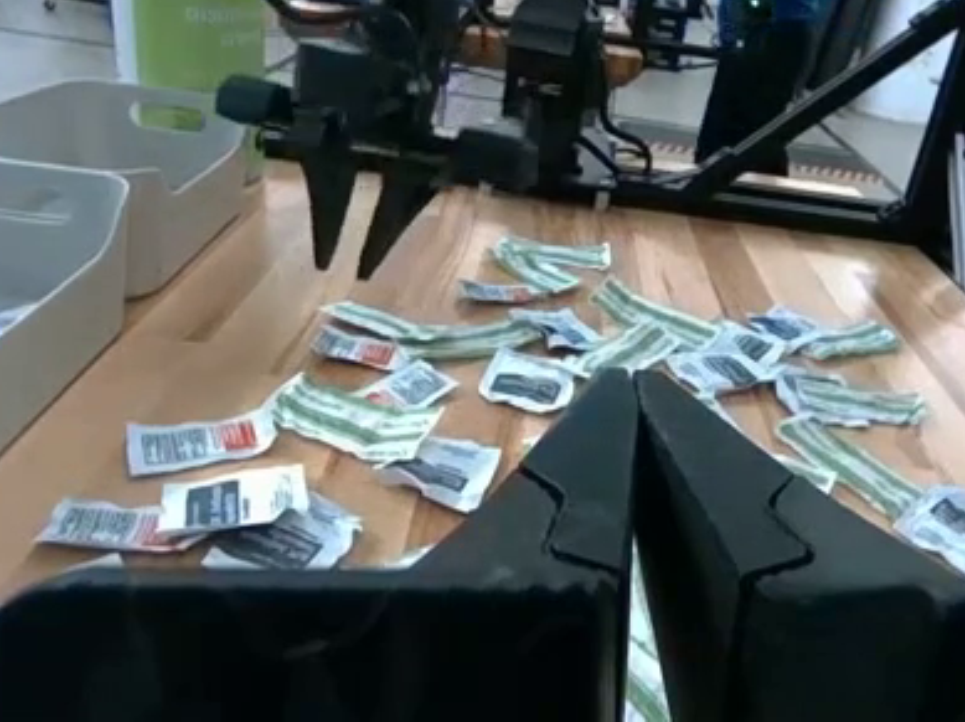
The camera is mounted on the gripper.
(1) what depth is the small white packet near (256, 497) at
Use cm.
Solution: 32.9 cm from the camera.
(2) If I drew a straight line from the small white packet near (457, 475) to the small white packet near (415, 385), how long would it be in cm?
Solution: Looks like 7.8 cm.
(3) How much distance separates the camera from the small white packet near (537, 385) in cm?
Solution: 44.5 cm from the camera.
